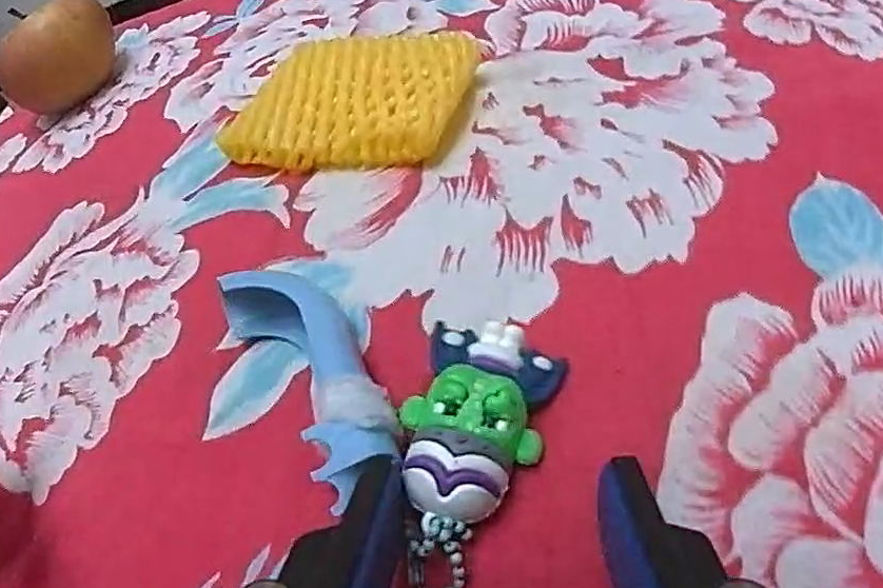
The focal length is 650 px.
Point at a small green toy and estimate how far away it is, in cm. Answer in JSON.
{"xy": [471, 434], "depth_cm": 12.3}
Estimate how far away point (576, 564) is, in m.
0.12
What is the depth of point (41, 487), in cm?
15.0
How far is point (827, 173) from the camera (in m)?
0.17
